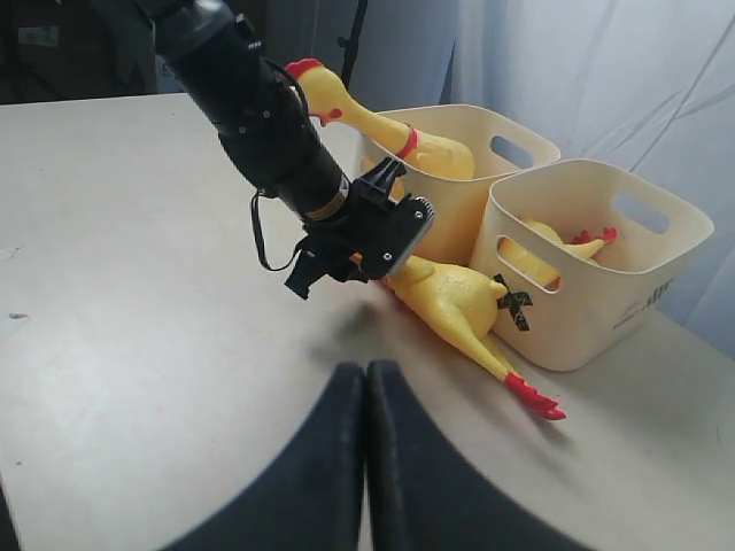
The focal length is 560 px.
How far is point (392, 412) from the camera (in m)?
0.09
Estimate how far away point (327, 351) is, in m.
0.55
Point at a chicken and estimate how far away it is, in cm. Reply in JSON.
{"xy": [453, 297], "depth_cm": 54.5}
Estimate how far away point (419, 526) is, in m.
0.06
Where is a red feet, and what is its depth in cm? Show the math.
Position in the image: (544, 406)
Edges: (505, 380), (562, 418)
Size in pixels = √((562 - 505)² + (418 - 380)²) = 69 px
True size ≈ 6.3 cm
Depth = focal length × true size / size in pixels = 560 × 6.3 / 69 = 51.1 cm
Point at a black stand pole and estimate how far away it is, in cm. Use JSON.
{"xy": [350, 45], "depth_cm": 122.6}
